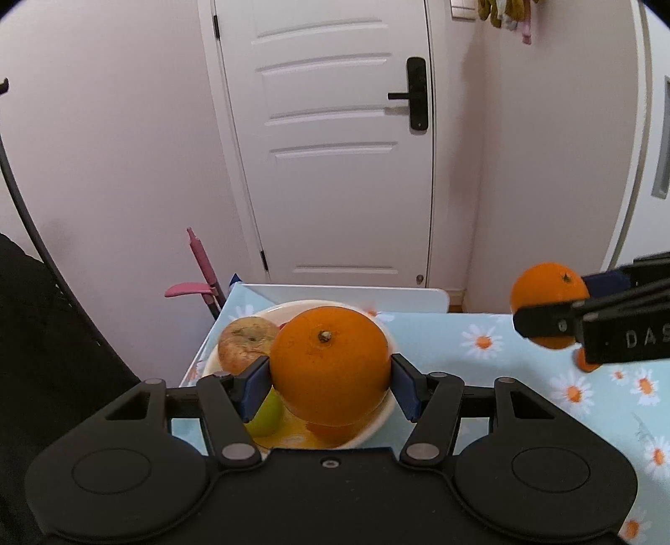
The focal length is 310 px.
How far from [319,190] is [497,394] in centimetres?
122.5

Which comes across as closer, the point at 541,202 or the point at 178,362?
the point at 541,202

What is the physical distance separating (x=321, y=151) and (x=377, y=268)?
585mm

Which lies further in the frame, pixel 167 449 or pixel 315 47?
pixel 315 47

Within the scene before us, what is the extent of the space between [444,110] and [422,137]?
139 millimetres

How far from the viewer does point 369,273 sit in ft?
4.747

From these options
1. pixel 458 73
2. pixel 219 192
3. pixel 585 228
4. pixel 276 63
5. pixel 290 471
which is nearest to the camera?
pixel 290 471

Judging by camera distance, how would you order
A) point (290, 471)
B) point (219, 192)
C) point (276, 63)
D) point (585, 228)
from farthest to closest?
point (219, 192)
point (276, 63)
point (585, 228)
point (290, 471)

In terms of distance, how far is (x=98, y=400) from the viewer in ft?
1.365

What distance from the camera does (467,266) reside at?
4.365 ft

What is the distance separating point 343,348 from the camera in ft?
0.419

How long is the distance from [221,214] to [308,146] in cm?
43.9

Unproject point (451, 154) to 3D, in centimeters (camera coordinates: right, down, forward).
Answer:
(44.8, -50.9, 103.2)

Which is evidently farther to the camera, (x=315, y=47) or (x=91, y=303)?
(x=315, y=47)

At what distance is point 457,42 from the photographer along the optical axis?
75.6 cm

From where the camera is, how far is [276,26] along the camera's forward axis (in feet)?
2.674

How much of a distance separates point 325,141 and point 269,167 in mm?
256

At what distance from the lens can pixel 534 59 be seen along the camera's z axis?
17.59 inches

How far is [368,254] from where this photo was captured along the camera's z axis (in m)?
1.377

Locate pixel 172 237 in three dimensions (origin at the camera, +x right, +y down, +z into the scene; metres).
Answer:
(-0.512, -0.169, 0.905)

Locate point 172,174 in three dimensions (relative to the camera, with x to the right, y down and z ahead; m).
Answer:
(-0.512, -0.374, 0.863)

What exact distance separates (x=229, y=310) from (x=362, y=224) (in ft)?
3.287

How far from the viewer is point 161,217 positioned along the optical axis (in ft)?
2.746
